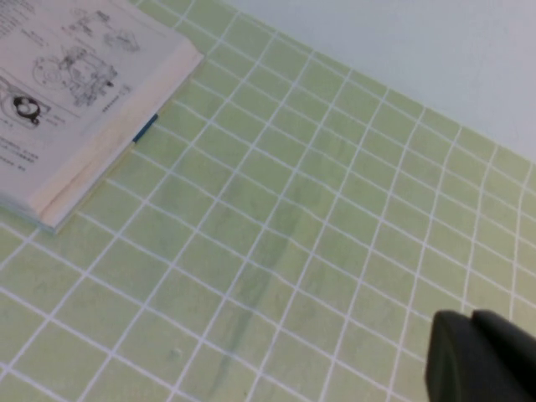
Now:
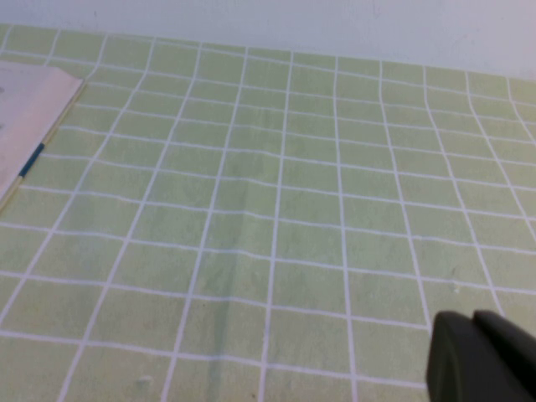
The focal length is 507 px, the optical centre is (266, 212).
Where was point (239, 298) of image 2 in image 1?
[260, 312]
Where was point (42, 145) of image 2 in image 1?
[156, 115]
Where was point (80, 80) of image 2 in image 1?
[202, 56]
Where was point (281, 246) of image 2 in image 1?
[307, 279]
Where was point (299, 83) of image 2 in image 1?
[382, 122]
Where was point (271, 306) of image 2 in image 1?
[281, 328]
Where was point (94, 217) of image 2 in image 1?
[177, 200]
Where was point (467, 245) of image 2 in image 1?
hidden
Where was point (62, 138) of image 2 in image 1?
[172, 113]
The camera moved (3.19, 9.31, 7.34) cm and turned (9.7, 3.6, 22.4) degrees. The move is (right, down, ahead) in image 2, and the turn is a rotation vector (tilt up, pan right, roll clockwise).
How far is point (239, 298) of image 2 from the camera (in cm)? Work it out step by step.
In image 1: (260, 312)
Lens distortion: small
With the camera's turn undone = (260, 312) rotated by (-9.7, -3.6, -22.4) degrees = (285, 404)
Parallax in y = 404 - 298 = 106 px
Pixels from centre = 404 - 212 = 192 px
Depth = (focal length * move down - pixels from centre * move ahead) / parallax = (507 * 9.31 - 192 * 7.34) / 106 = (4720.17 - 1409.28) / 106 = 3310.89 / 106 = 31.2 cm
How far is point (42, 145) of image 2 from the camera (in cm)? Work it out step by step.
In image 1: (156, 115)
Lens distortion: small
With the camera's turn undone = (156, 115) rotated by (-9.7, -3.6, -22.4) degrees = (112, 254)
Parallax in y = 254 - 145 = 109 px
Pixels from centre = 254 - 212 = 42 px
Depth = (focal length * move down - pixels from centre * move ahead) / parallax = (507 * 9.31 - 42 * 7.34) / 109 = (4720.17 - 308.28) / 109 = 4411.89 / 109 = 40.5 cm
